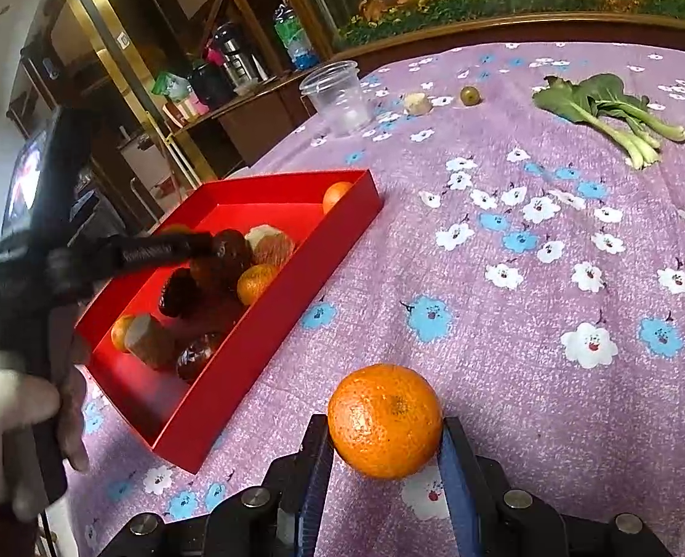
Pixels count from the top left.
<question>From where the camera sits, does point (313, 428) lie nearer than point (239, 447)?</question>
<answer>Yes.</answer>
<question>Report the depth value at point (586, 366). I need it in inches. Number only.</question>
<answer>5.2</answer>
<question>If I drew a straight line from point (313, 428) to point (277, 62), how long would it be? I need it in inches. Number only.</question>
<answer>67.7</answer>
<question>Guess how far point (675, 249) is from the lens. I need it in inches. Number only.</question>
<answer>5.8</answer>
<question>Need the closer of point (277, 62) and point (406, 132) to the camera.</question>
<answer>point (406, 132)</answer>
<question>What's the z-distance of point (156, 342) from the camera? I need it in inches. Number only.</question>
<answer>10.1</answer>
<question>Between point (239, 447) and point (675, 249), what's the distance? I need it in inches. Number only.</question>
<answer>10.4</answer>
